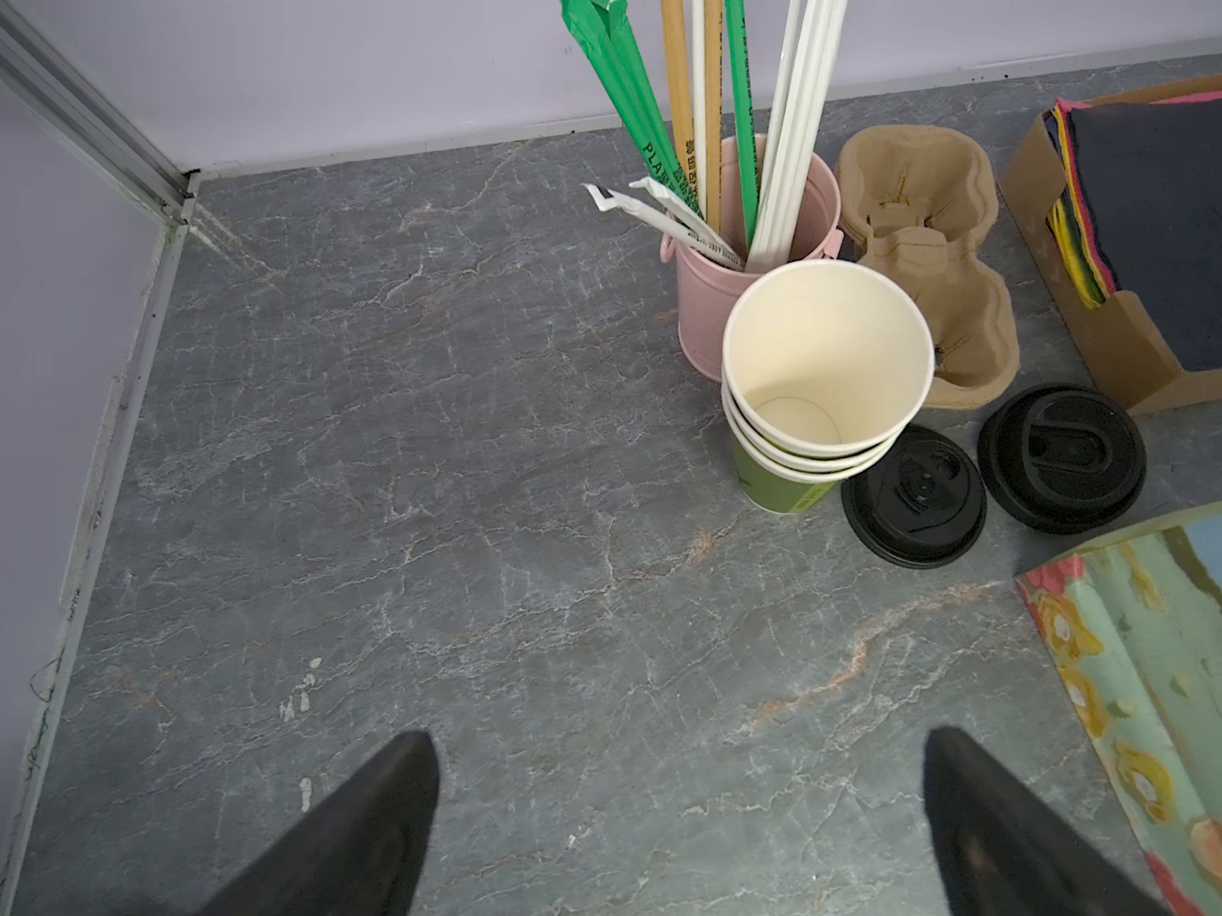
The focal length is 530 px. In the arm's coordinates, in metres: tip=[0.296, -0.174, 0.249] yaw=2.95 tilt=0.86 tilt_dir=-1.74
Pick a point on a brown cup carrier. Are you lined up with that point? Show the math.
Brown cup carrier: at (912, 174)
Spot straight below the gripper: (677, 720)
Offset right in the image ≈ 0.184 m
Offset up in the image ≈ 0.353 m
Image right, in the arm's axes = (cos(yaw), sin(yaw)) = (cos(2.95), sin(2.95)) = (-0.982, 0.190)
Image up, in the arm's axes = (-sin(yaw), cos(yaw)) = (-0.190, -0.982)
Move = offset right × image right + offset up × image up = 0.184 × (-0.982, 0.190) + 0.353 × (-0.190, -0.982) = (-0.248, -0.312) m
Target = tip + move = (0.296, -0.174) + (-0.248, -0.312) = (0.048, -0.486) m
Length of the move = √((-0.248)² + (-0.312)²) = 0.399 m
Lined up (within 0.02 m)? 0.399 ≥ 0.02, so no
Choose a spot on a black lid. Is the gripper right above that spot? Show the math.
Black lid: at (1059, 445)
Spot straight below the gripper: (677, 720)
Offset right in the image ≈ 0.239 m
Offset up in the image ≈ 0.144 m
Image right, in the arm's axes = (cos(yaw), sin(yaw)) = (cos(2.95), sin(2.95)) = (-0.982, 0.190)
Image up, in the arm's axes = (-sin(yaw), cos(yaw)) = (-0.190, -0.982)
Move = offset right × image right + offset up × image up = 0.239 × (-0.982, 0.190) + 0.144 × (-0.190, -0.982) = (-0.262, -0.096) m
Target = tip + move = (0.296, -0.174) + (-0.262, -0.096) = (0.034, -0.270) m
Length of the move = √((-0.262)² + (-0.096)²) = 0.279 m
Lined up (within 0.02 m)? 0.279 ≥ 0.02, so no
